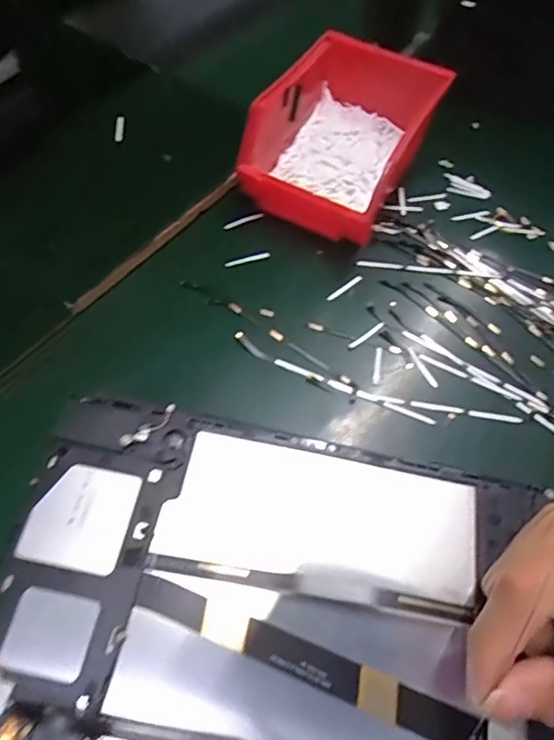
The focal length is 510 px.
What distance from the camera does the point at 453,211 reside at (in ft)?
1.322

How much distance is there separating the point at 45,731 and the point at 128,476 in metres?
0.094

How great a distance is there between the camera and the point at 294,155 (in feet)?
1.303

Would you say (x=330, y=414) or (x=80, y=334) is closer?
(x=330, y=414)

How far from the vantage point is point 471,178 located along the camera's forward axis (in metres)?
0.422

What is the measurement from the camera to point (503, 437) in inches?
12.12

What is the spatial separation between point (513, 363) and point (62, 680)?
29.9 centimetres

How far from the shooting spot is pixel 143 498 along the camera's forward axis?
0.224 metres

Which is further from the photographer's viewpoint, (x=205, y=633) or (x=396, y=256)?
(x=396, y=256)

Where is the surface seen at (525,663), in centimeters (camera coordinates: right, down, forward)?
(7.8, 9.2, 16.1)

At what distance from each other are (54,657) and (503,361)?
294 millimetres

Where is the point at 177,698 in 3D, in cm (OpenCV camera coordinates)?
(-3.7, 12.2, 19.1)

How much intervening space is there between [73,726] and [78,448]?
0.105 meters

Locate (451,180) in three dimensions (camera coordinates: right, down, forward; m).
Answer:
(0.146, -0.158, 0.427)

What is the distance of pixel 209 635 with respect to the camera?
0.201 metres

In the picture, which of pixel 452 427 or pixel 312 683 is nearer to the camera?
pixel 312 683

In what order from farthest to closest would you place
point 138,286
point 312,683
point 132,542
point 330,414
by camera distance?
point 138,286
point 330,414
point 132,542
point 312,683

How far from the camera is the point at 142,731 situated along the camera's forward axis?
18.4 centimetres

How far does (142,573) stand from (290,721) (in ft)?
0.259

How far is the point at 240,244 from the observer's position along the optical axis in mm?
378

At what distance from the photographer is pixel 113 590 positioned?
207 mm

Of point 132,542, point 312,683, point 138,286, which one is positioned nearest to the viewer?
point 312,683

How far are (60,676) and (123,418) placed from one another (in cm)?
10.4
